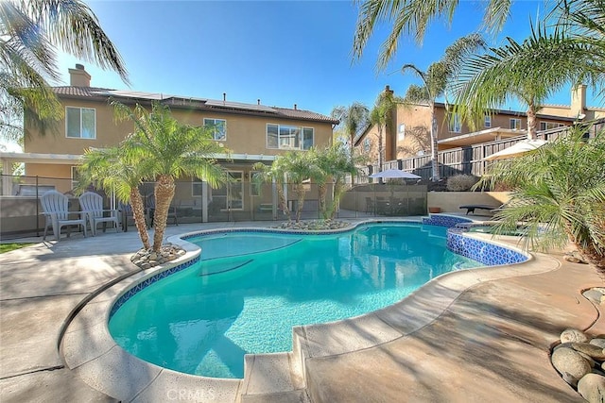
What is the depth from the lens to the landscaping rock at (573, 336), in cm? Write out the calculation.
Edges: (559, 337), (587, 336)
Actual size across the line of sight ≈ 27.6 cm
Apparent size = √((587 − 559)² + (337 − 336)²) = 28 px
Focal length ≈ 260 px
Depth = focal length × actual size / apparent size = 260 × 27.6 / 28 = 256.3 cm
